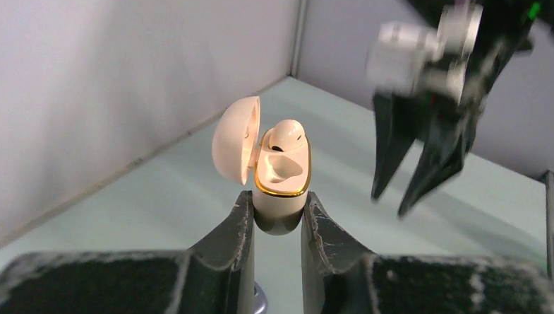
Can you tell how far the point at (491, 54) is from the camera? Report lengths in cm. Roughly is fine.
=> I'd estimate 25 cm.
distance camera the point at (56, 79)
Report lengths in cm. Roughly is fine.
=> 43 cm from the camera.
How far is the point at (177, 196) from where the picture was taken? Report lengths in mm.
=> About 547 mm from the camera.
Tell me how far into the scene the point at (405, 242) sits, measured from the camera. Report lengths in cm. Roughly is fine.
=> Its depth is about 51 cm.
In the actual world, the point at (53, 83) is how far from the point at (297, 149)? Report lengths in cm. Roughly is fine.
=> It's about 45 cm.
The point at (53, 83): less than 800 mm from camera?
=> yes
